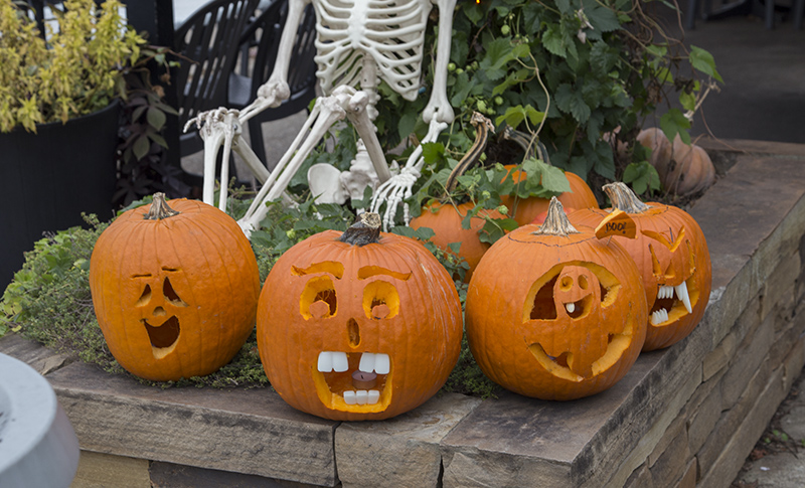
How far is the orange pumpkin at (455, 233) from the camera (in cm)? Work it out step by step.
Opposite edges: (412, 219), (481, 258)
Real span ≈ 25.1 cm
Span in the image = √((481 - 412)² + (258 - 219)²) = 79 px
Focal length ≈ 780 px
Distance = focal length × real span / span in the image = 780 × 25.1 / 79 = 247.8 cm
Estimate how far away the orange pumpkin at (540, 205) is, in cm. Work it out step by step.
Opposite edges: (501, 198), (596, 198)
Real span ≈ 32.2 cm
Span in the image = 596 - 501 = 95 px
Distance = focal length × real span / span in the image = 780 × 32.2 / 95 = 264.4 cm
